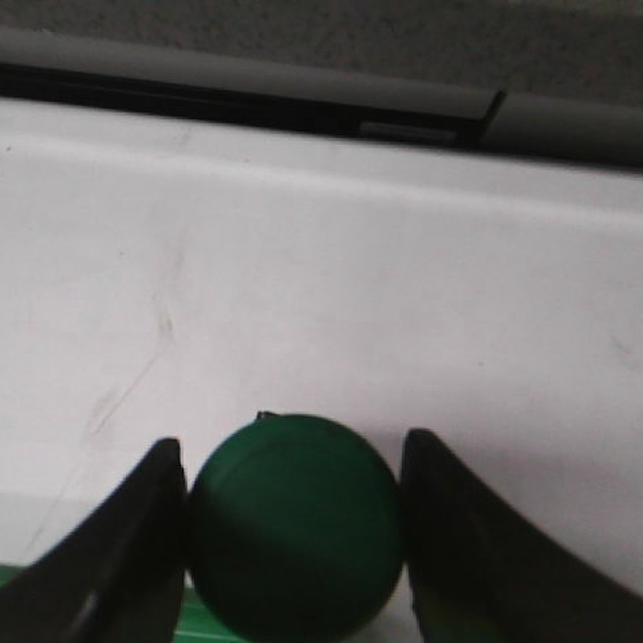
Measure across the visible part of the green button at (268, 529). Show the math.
Real size: about 3.3 cm
Edge pixels: (189, 529), (401, 529)
Apparent size = 401 - 189 = 212 px
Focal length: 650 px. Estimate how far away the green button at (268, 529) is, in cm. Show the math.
Depth = focal length * real size / apparent size = 650 * 3.3 / 212 = 10.1 cm
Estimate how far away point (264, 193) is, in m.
0.253
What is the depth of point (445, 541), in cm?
8.8
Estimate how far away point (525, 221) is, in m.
0.250
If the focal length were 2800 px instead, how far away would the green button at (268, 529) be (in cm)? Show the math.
Depth = focal length * real size / apparent size = 2800 * 3.3 / 212 = 43.6 cm
